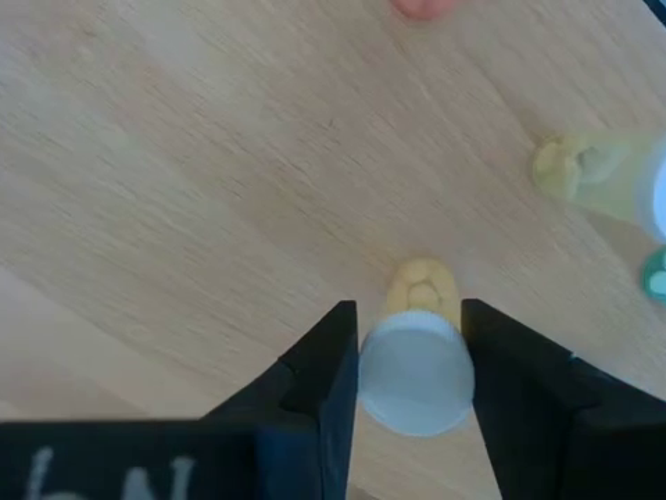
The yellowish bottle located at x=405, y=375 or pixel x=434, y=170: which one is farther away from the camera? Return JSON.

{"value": "pixel x=434, y=170"}

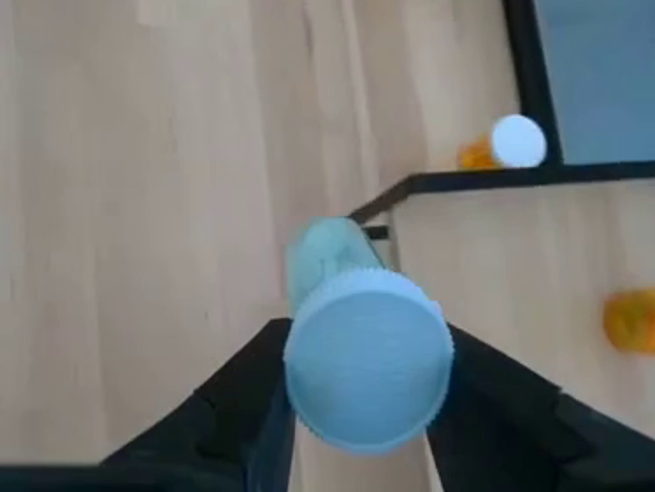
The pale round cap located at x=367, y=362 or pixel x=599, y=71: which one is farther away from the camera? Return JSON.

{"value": "pixel x=599, y=71"}

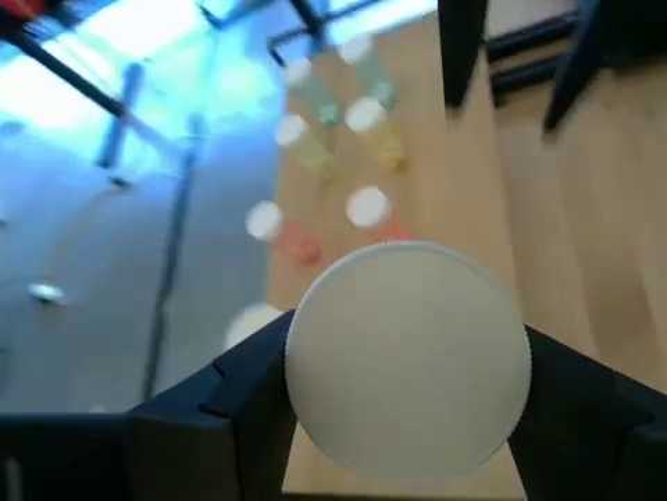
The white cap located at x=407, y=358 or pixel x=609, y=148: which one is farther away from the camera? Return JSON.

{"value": "pixel x=609, y=148"}

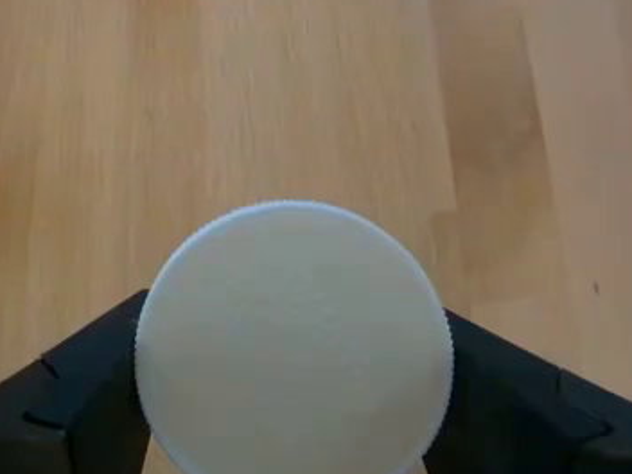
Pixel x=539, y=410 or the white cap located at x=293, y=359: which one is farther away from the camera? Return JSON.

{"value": "white cap located at x=293, y=359"}

